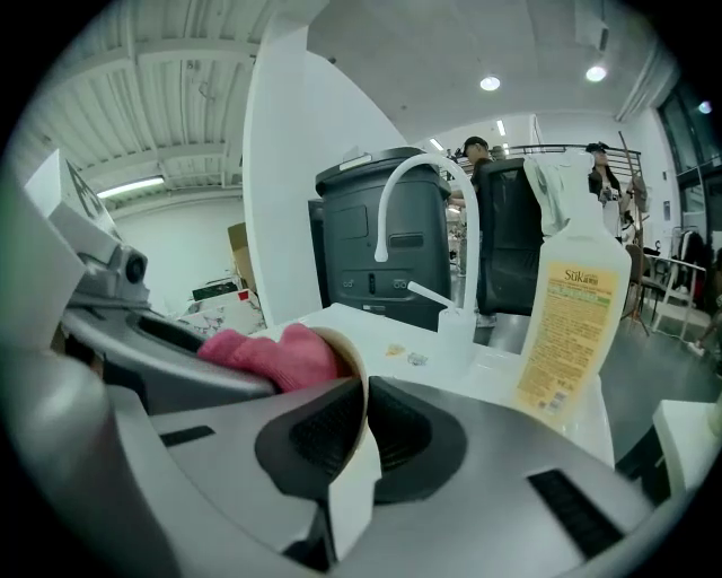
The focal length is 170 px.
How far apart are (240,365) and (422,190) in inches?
26.67

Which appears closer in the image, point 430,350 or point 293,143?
point 430,350

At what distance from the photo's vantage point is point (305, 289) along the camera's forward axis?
0.76 m

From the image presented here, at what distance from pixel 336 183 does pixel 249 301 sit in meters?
0.79

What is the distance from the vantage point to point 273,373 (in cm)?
7.6

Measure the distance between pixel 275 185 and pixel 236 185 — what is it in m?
3.50

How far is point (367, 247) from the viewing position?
662mm

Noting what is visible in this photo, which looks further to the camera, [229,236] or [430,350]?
[229,236]

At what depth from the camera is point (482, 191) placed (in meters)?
0.51

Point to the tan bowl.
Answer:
(363,359)

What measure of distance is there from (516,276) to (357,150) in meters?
2.10

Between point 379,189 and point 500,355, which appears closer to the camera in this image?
point 500,355

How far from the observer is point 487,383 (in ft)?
0.73

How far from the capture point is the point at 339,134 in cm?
163.2

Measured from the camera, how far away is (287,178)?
608 mm

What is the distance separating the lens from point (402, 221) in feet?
1.91

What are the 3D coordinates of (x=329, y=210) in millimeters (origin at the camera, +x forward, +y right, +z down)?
(710, -155, -371)

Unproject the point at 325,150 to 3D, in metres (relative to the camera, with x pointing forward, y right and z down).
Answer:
(1.559, -0.441, -1.600)
